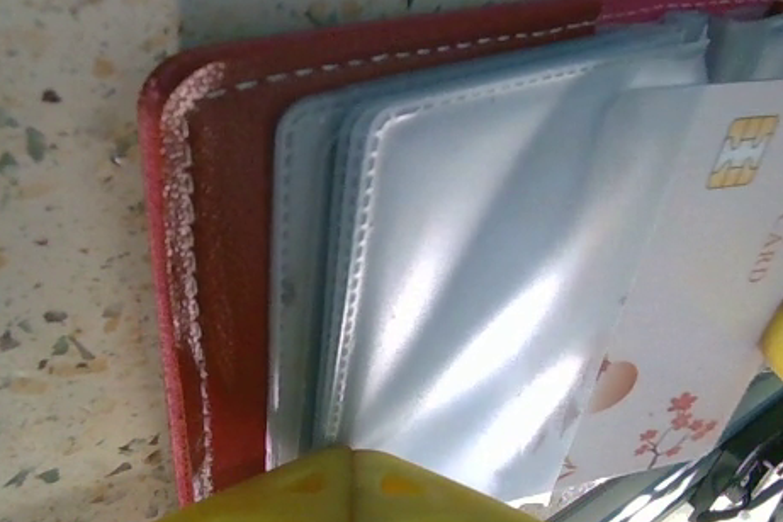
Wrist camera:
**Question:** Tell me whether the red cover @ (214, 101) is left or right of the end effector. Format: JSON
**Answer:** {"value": "left"}

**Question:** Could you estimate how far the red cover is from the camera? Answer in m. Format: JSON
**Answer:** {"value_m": 0.057}

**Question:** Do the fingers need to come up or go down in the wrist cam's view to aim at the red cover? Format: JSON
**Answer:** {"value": "up"}

